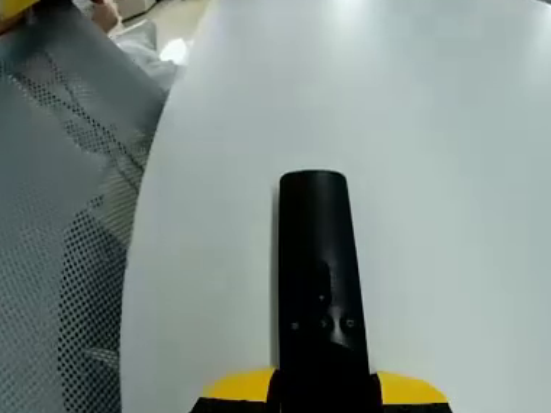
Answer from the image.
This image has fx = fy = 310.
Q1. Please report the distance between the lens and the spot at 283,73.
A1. 10.1 inches.

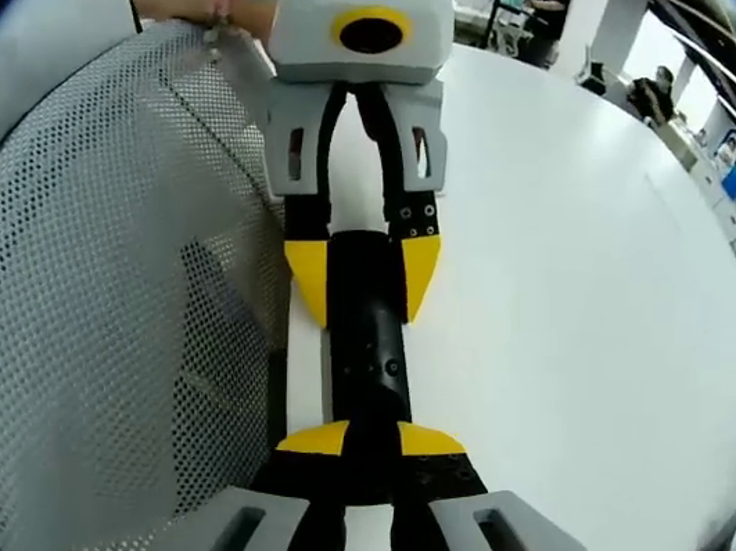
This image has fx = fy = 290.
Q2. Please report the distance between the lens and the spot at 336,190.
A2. 8.4 inches.

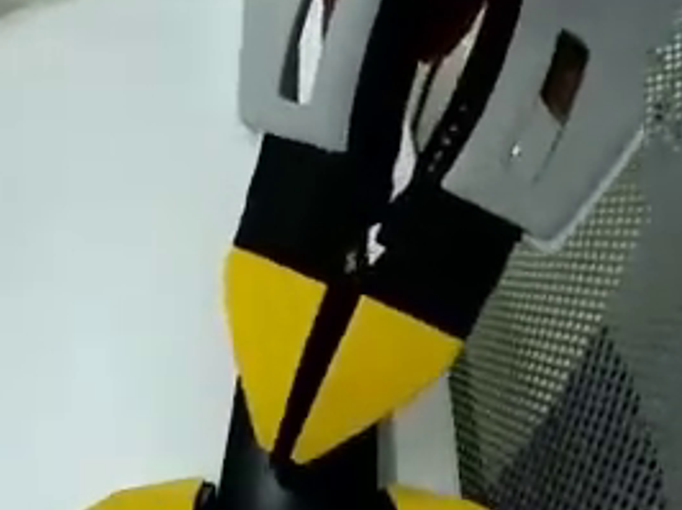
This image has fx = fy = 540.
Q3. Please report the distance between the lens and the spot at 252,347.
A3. 4.8 inches.

